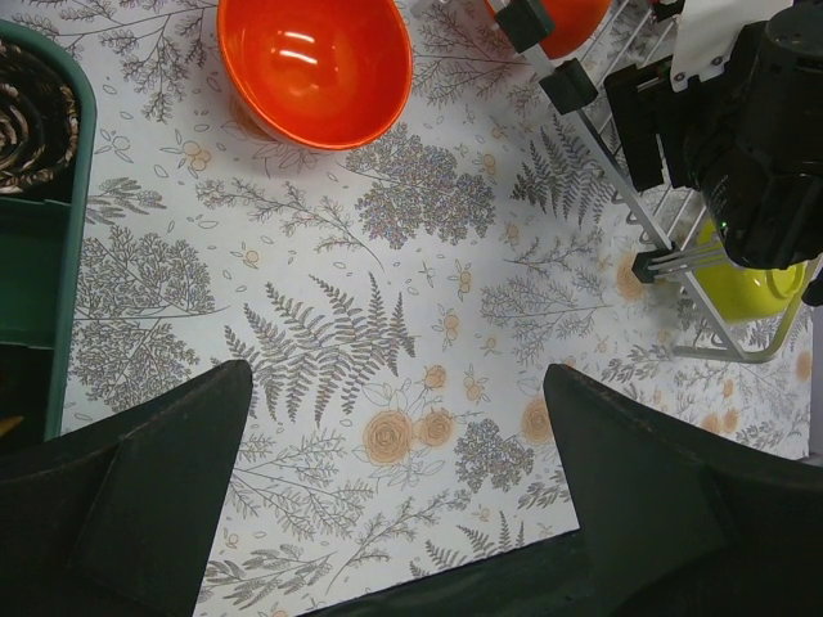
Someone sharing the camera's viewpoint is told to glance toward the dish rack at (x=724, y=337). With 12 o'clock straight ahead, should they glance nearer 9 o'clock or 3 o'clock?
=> 3 o'clock
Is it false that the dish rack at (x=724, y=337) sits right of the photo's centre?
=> no
